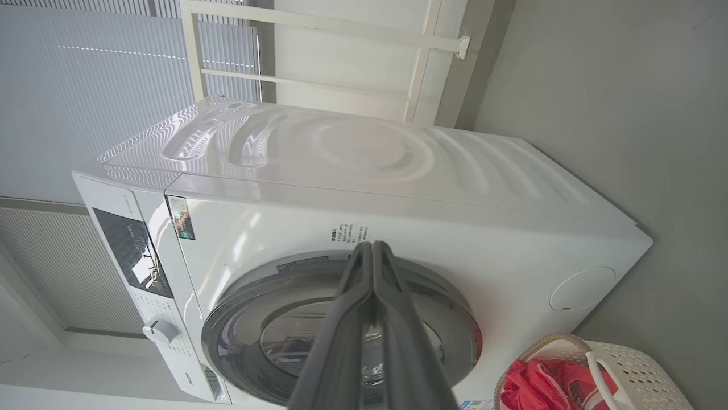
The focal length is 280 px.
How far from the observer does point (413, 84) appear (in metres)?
1.126

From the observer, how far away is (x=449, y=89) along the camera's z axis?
115.9 centimetres

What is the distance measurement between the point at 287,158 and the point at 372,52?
904mm

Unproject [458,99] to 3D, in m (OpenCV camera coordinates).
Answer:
(0.366, -0.501, 1.070)

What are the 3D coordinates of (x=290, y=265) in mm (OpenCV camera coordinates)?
(-102, 51, 388)

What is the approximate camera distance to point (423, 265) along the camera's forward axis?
1.328 ft

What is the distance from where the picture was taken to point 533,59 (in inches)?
29.47

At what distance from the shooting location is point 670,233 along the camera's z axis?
39.8cm

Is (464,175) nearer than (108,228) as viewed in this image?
No

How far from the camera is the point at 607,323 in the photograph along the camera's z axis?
0.484m

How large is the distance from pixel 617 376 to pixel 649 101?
1.437 feet

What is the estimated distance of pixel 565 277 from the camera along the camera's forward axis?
0.433 metres

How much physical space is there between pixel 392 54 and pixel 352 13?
21.1 cm

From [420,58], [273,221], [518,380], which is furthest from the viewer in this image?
[420,58]

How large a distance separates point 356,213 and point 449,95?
1.026 m

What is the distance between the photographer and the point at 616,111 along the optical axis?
19.63 inches

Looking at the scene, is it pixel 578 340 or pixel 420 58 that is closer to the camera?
pixel 578 340

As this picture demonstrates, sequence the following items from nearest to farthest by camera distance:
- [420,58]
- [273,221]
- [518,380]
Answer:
1. [273,221]
2. [518,380]
3. [420,58]

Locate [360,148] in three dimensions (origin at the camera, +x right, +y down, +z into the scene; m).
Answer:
(-0.005, -0.162, 0.561)

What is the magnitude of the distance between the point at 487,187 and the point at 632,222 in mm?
236

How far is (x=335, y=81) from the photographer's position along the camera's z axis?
1.191 metres

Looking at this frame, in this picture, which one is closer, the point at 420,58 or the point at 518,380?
the point at 518,380

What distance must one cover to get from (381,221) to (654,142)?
0.473 meters
